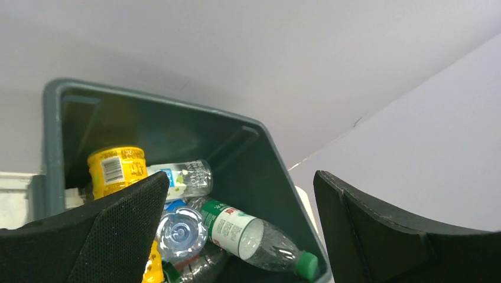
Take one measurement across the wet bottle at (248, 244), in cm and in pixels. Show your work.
Actual span ≈ 6.2 cm
Opposite edges: (241, 259), (261, 219)
Span in the image = √((261 − 241)² + (259 − 219)²) = 45 px
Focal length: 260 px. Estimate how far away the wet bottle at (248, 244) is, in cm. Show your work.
Distance = focal length × actual span ÷ span in the image = 260 × 6.2 ÷ 45 = 35.8 cm
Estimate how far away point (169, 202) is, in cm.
42.2
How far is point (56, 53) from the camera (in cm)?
29.8
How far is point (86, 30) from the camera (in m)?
0.287
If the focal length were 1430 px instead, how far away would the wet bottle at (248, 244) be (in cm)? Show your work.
Distance = focal length × actual span ÷ span in the image = 1430 × 6.2 ÷ 45 = 197.0 cm
